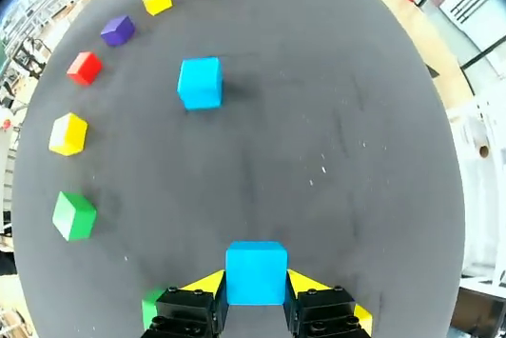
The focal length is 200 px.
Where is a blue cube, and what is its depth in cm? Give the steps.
Position in the image: (255, 264)
Opposite edges: (225, 273), (285, 273)
Size in the image = 285 − 225 = 60 px
Physical size ≈ 2.9 cm
Depth = focal length × physical size ÷ size in the image = 200 × 2.9 ÷ 60 = 9.7 cm
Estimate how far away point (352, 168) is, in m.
0.159
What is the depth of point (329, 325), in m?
0.061
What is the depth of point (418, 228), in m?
0.162
